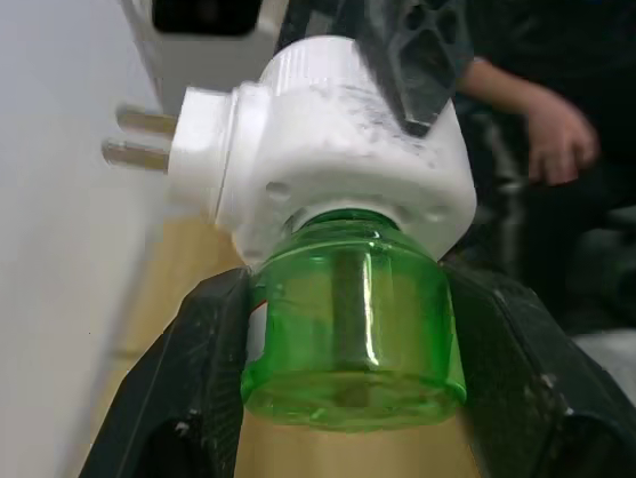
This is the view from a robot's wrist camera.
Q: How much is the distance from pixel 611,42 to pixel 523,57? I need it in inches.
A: approximately 6.7 in
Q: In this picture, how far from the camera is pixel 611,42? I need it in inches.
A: approximately 35.4 in
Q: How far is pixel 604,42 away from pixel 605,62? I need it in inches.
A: approximately 1.5 in
